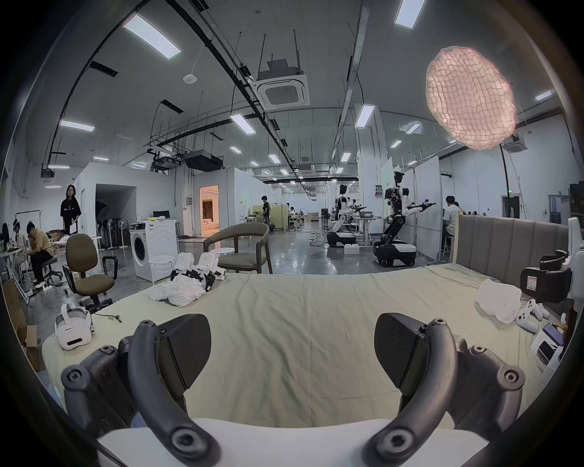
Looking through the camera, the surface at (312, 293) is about 29.9 inches away.
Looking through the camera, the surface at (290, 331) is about 19.1 inches away.
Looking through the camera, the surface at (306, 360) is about 14.2 inches away.
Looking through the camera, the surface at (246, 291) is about 31.8 inches away.
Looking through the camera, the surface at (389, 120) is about 204.7 inches away.
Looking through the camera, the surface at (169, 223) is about 85.2 inches away.
